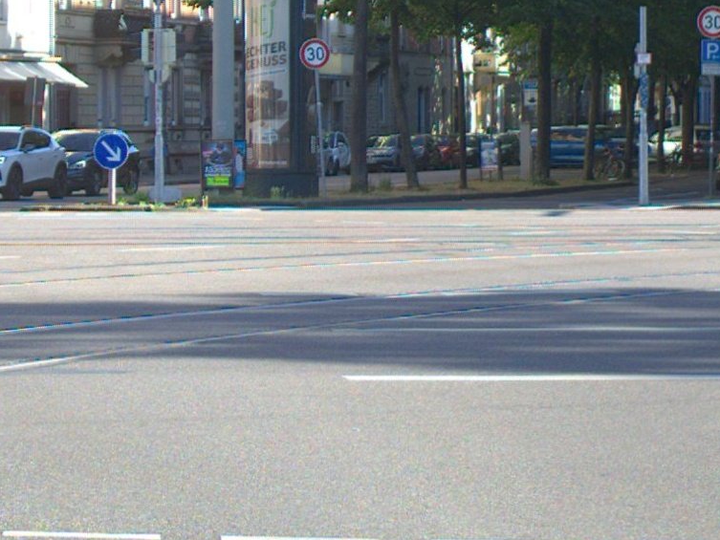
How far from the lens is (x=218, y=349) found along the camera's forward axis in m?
18.7

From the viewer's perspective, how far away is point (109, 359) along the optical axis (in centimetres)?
1793

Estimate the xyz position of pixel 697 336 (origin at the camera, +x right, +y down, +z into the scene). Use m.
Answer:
(2.06, 0.40, 20.10)

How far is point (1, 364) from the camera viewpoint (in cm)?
1750

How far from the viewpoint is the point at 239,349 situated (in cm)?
1873

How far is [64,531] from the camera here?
36.1 ft

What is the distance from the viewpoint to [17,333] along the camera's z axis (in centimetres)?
1975

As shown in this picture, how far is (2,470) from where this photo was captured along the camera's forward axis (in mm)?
12830

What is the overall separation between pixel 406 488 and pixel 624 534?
4.55 ft

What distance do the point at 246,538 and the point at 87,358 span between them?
682cm

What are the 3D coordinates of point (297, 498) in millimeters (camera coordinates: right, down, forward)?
(-231, 838, 12132)

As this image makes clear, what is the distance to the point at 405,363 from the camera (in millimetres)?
17839

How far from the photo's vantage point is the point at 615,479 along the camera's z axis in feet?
42.2

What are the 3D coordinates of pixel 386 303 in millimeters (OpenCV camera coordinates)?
(186, 229, 23036)
